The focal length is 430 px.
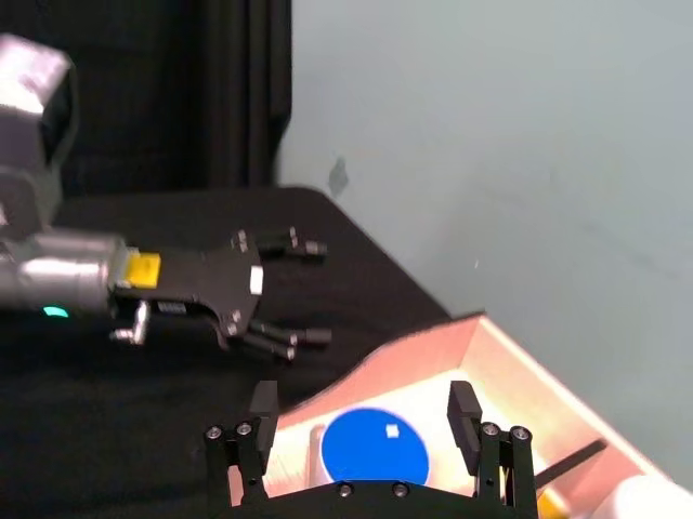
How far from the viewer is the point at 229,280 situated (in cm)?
30.3

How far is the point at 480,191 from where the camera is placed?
1.572 ft

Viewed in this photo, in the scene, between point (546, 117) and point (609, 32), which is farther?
point (546, 117)

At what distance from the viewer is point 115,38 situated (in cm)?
72.2

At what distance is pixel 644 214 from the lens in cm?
33.4

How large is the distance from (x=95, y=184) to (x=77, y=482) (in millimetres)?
671

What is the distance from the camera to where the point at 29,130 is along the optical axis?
0.568 feet

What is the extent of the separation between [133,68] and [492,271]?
70.9 centimetres

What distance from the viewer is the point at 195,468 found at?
0.323 m

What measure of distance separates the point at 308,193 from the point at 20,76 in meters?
0.632

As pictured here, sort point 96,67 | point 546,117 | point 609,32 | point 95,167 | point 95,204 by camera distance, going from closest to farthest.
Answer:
1. point 609,32
2. point 546,117
3. point 95,204
4. point 96,67
5. point 95,167

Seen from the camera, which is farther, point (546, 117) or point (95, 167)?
point (95, 167)

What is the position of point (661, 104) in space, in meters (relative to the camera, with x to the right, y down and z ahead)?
(0.236, -0.116, 0.315)

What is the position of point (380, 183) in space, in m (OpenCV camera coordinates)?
(0.056, -0.116, 0.646)

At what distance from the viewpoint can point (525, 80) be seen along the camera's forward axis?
16.09 inches

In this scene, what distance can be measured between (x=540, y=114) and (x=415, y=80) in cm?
19.6

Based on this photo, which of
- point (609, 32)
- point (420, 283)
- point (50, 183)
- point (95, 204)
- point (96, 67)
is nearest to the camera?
point (50, 183)

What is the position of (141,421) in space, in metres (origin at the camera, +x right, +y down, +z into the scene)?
(-0.168, 0.134, 0.350)

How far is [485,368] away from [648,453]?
0.181 meters

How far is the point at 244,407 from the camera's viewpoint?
377 mm

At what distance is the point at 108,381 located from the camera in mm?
378

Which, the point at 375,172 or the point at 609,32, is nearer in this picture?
the point at 609,32

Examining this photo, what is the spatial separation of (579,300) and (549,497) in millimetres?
226
